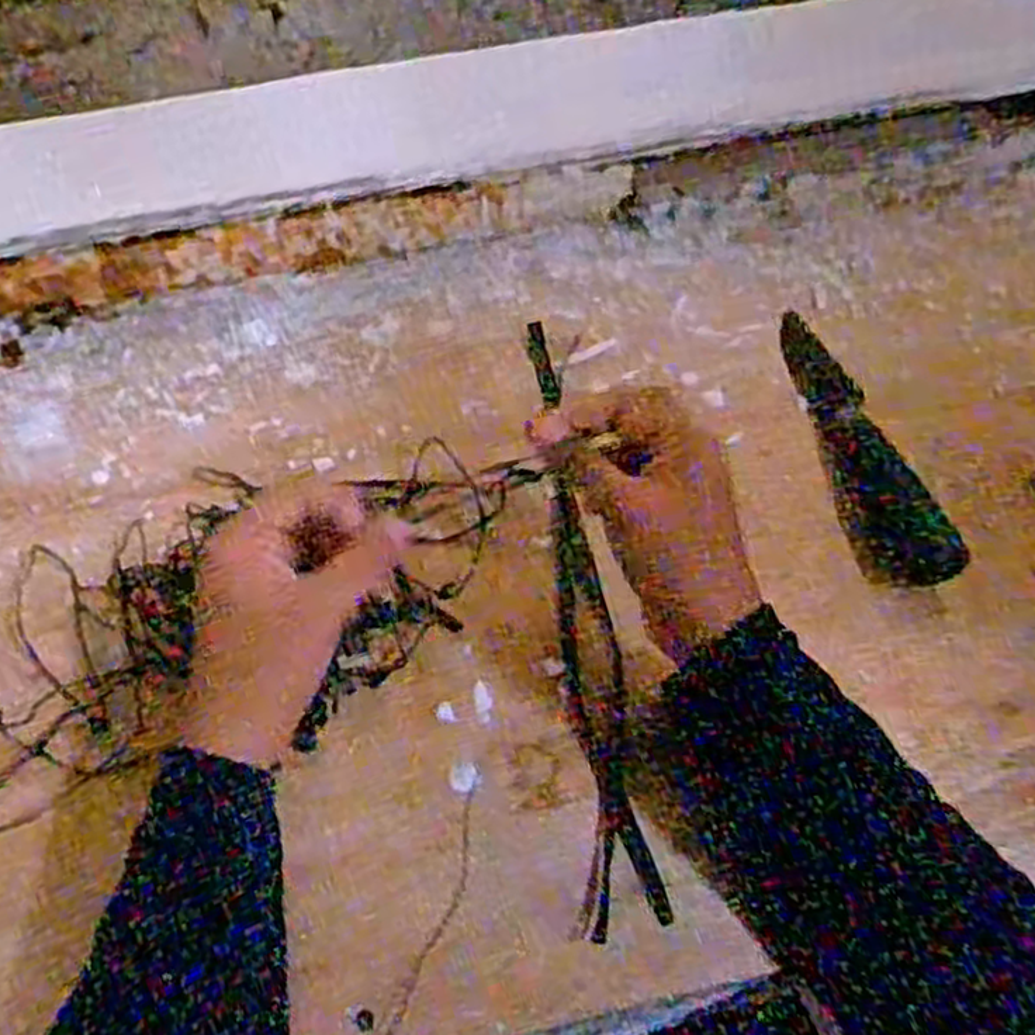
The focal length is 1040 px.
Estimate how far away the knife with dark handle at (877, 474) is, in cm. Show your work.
Edge pixels: (780, 316), (958, 576)
True size ≈ 17.5 cm
Apparent size = sqrt((958 - 780)^2 + (576 - 316)^2) = 315 px
Depth = focal length * true size / apparent size = 1040 * 17.5 / 315 = 57.8 cm
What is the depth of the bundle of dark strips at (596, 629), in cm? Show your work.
Edge pixels: (535, 319), (657, 922)
True size ≈ 30.7 cm
Apparent size = sqrt((657 - 535)^2 + (922 - 319)^2) = 615 px
Depth = focal length * true size / apparent size = 1040 * 30.7 / 615 = 51.9 cm
